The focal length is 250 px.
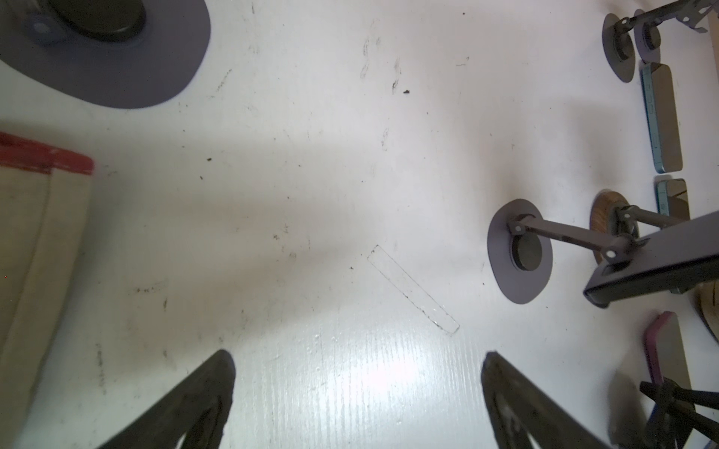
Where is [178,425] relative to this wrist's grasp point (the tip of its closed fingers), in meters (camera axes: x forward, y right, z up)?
(-0.027, -0.048, 0.000)

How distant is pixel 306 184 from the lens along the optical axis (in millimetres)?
152

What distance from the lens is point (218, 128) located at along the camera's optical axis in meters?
0.134

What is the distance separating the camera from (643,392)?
0.289m

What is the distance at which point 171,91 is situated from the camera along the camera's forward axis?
0.416 ft

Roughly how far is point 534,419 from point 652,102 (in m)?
0.520

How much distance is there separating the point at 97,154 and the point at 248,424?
5.56 inches

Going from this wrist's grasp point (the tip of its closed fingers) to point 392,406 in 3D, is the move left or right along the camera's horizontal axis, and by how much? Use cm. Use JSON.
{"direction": "right", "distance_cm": 2.3}

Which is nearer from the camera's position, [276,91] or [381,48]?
[276,91]

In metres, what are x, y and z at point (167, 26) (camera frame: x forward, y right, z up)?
(0.128, -0.097, 0.095)

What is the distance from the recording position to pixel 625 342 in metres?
0.288

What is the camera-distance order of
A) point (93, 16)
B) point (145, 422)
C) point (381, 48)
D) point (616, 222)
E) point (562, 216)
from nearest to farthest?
point (145, 422), point (93, 16), point (381, 48), point (562, 216), point (616, 222)

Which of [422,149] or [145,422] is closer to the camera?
[145,422]

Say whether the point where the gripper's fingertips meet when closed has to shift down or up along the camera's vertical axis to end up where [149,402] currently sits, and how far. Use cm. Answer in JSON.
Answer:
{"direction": "down", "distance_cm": 2.5}

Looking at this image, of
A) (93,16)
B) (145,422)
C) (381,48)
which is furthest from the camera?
(381,48)

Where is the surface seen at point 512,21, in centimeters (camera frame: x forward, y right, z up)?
(24.9, 15.5, 18.8)

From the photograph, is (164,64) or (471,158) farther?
(471,158)

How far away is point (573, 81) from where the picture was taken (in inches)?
11.33

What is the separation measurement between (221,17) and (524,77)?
0.884 ft

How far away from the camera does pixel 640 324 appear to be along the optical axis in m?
0.306

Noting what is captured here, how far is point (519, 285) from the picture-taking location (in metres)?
0.221

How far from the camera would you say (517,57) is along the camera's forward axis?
0.248m

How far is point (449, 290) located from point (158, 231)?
0.606ft

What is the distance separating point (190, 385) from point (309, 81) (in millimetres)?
155

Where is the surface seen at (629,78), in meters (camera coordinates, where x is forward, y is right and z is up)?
(0.349, 0.379, 0.189)

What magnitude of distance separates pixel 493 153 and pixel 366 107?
0.412 ft

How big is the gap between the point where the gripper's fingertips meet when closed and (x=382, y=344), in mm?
75
